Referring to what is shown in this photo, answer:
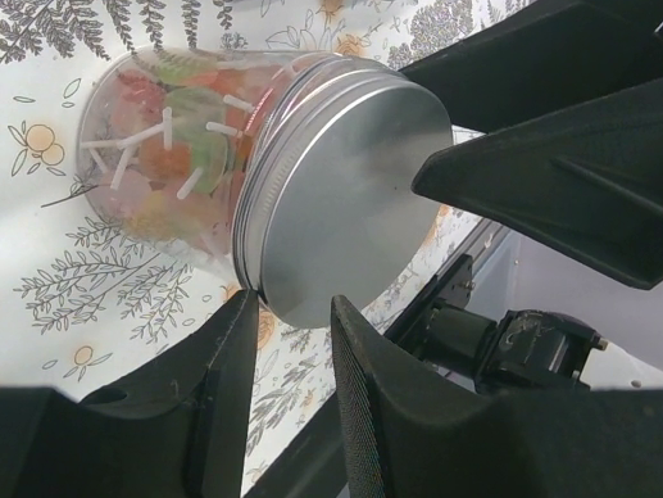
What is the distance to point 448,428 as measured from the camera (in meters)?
0.04

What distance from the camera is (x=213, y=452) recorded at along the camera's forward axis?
76 millimetres

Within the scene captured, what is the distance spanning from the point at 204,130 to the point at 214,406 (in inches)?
3.70

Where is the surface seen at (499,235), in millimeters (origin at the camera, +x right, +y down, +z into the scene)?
(213, -17, 657)

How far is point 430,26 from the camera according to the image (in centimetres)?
37.9

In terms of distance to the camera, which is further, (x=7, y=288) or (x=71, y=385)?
(x=71, y=385)

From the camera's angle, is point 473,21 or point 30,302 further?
point 473,21

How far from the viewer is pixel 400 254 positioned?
18.3cm

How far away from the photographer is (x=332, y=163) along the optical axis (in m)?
0.14

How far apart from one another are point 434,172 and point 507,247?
1.987 ft

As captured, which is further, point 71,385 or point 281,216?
point 71,385

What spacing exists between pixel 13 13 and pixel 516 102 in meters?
0.17

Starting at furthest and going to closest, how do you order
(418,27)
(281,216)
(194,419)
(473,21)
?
(473,21) → (418,27) → (281,216) → (194,419)

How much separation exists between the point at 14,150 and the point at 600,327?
761 millimetres

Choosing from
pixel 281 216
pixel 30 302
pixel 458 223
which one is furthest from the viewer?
pixel 458 223

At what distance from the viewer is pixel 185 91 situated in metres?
0.16

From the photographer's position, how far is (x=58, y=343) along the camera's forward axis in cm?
19.8

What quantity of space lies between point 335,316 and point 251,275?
0.03 metres

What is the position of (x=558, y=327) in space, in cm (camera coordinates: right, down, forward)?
(19.3, 6.7, 44.3)

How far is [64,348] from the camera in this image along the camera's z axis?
0.20 metres

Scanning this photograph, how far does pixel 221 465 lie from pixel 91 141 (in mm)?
141

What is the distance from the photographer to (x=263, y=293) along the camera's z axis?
0.470ft

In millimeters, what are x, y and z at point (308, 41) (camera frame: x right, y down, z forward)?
(-13, -114, 274)
